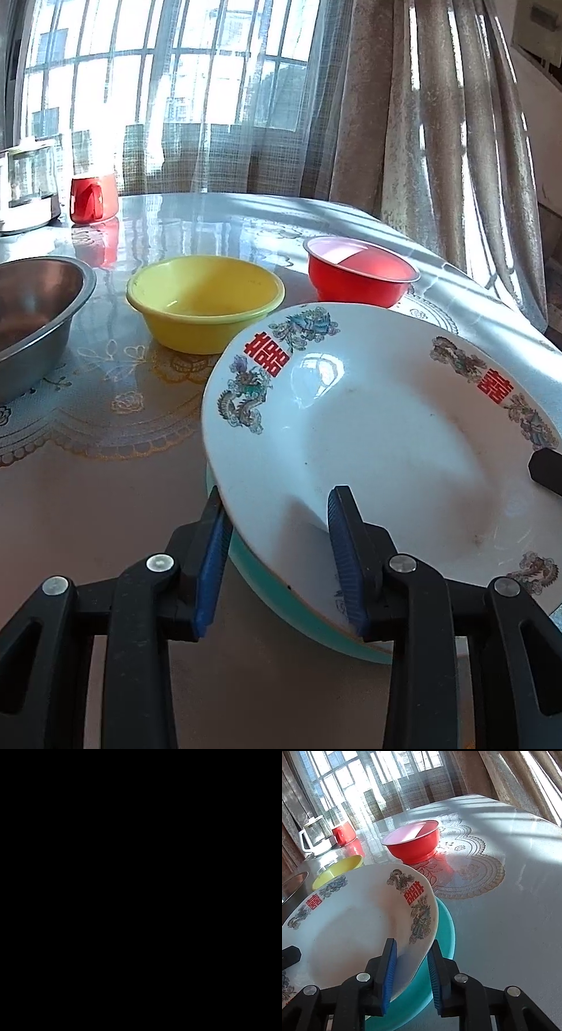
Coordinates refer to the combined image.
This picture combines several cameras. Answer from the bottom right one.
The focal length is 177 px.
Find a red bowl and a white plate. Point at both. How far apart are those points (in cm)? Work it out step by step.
Red bowl: pixel (413, 843), depth ≈ 27.3 cm
White plate: pixel (353, 926), depth ≈ 19.0 cm
Offset in the image plane ≈ 13.8 cm
Depth offset = 27.3 - 19.0 = 8.3 cm
Straight-line distance = √(offset in the image plane² + depth offset²) = √(13.8² + 8.3²) = 16.1 cm
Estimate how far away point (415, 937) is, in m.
0.12
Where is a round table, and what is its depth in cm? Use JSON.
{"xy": [544, 912], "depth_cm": 14.5}
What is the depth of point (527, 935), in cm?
13.6
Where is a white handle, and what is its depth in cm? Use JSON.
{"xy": [303, 840], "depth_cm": 65.7}
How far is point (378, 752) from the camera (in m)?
0.85
